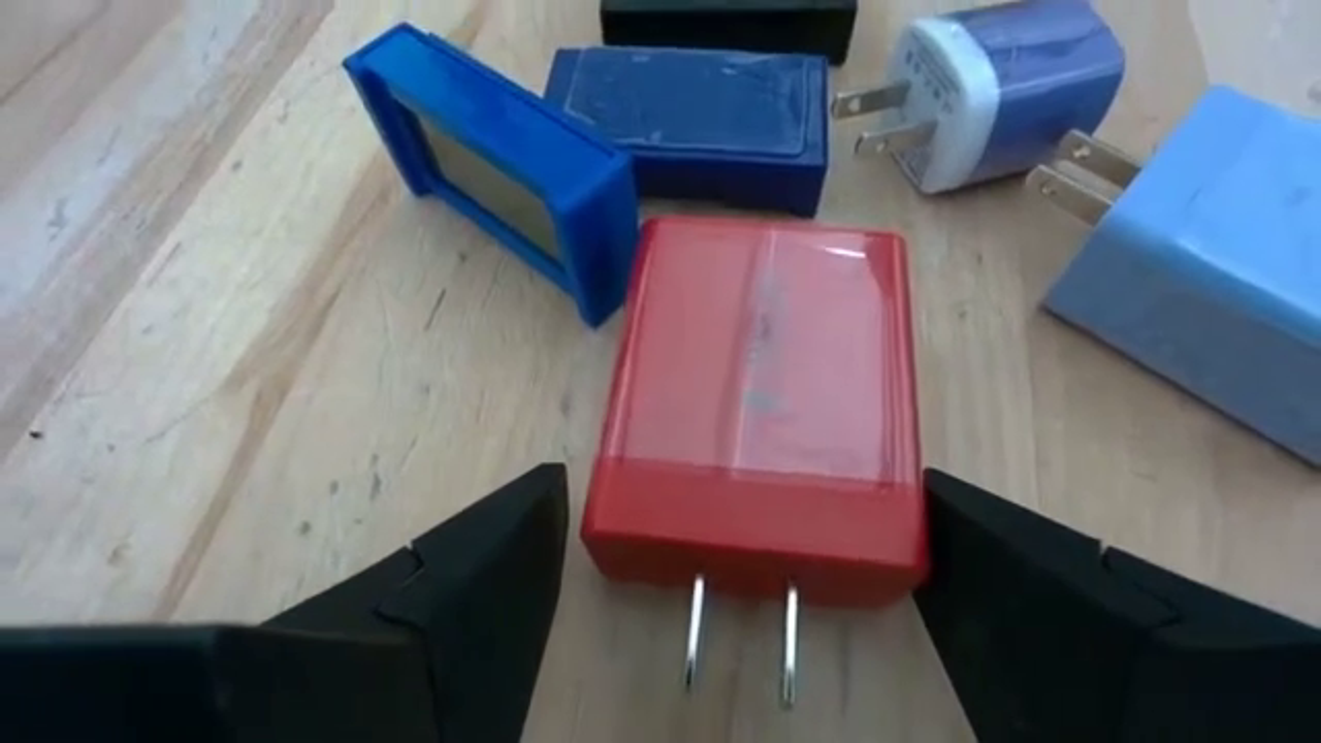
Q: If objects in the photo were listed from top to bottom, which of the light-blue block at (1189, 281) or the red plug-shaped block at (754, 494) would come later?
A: The red plug-shaped block
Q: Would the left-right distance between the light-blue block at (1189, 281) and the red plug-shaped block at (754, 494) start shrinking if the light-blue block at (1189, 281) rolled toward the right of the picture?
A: No
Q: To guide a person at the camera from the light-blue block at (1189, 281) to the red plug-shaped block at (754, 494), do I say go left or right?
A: Left
